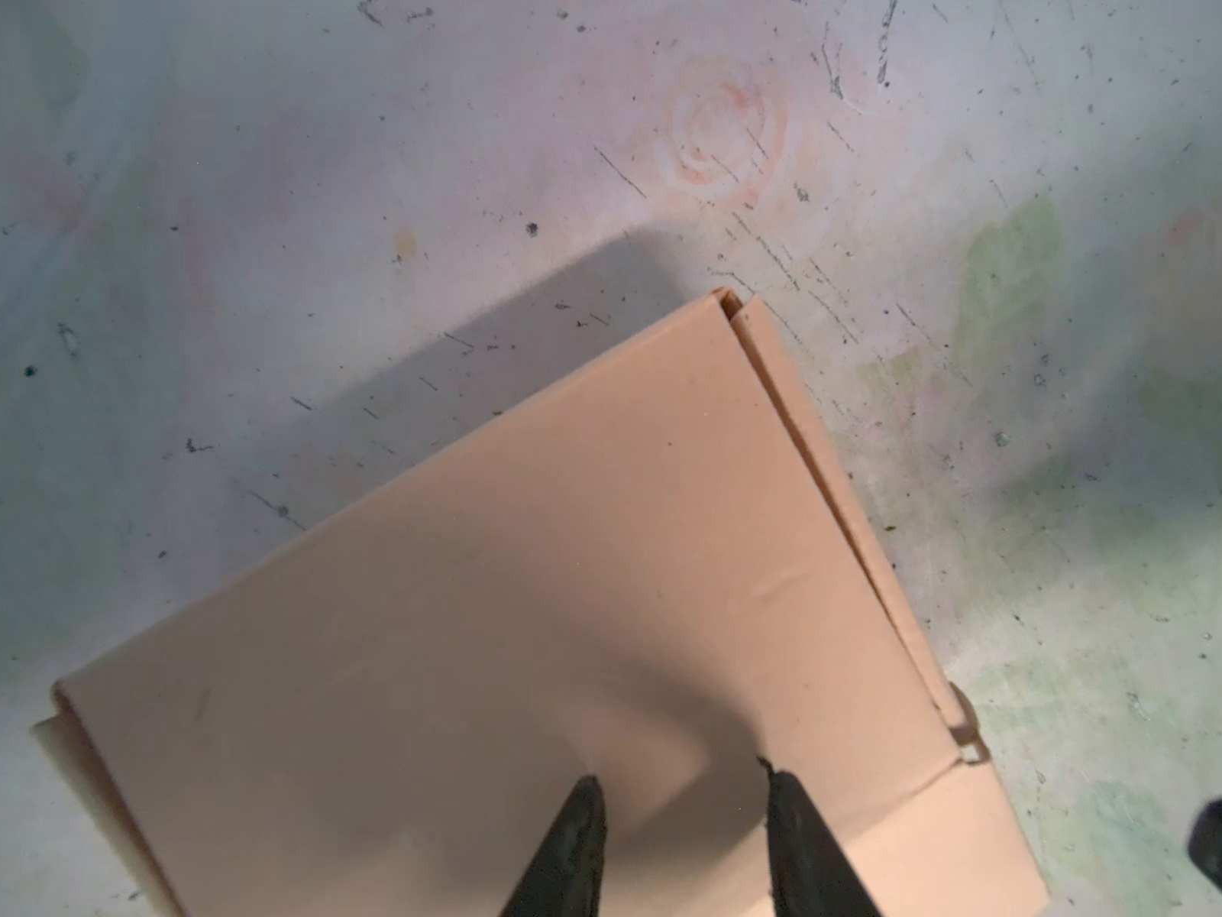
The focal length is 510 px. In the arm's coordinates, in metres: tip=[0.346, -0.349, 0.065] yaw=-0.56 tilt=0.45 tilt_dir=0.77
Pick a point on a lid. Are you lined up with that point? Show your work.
Lid: at (528, 595)
Going straight down, the gripper lands at: (687, 776)
Offset right in the picture ≈ -0.029 m
Offset up in the picture ≈ 0.033 m
Picture right, in the arm's axes = (cos(yaw), sin(yaw)) = (cos(-0.56), sin(-0.56)) = (0.847, -0.531)
Picture up, in the arm's axes = (-sin(yaw), cos(yaw)) = (0.531, 0.847)
Move = offset right × picture right + offset up × picture up = -0.029 × (0.847, -0.531) + 0.033 × (0.531, 0.847) = (-0.007, 0.043) m
Target = tip + move = (0.346, -0.349) + (-0.007, 0.043) = (0.339, -0.306) m
Length of the move = √((-0.007)² + 0.043²) = 0.044 m
Lined up (within 0.02 m)? 0.044 ≥ 0.02, so no
